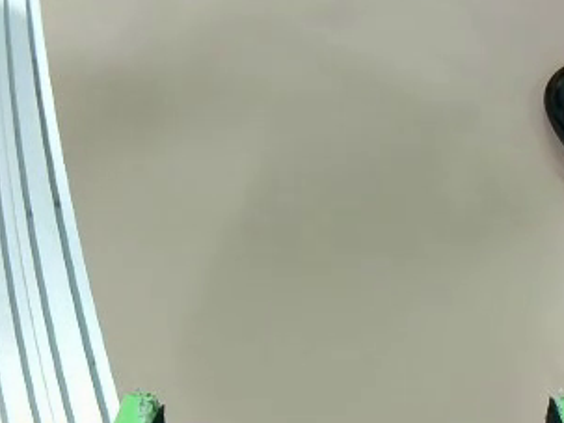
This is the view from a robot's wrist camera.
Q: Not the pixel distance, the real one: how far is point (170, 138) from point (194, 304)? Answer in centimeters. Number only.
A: 13.0
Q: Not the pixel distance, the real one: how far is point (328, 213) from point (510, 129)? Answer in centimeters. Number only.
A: 15.0
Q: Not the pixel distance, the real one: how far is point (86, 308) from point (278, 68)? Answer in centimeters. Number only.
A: 26.7
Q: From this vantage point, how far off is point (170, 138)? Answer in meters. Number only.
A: 0.480
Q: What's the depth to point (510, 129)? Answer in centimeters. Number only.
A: 46.6
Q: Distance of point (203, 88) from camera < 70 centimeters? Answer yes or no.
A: yes
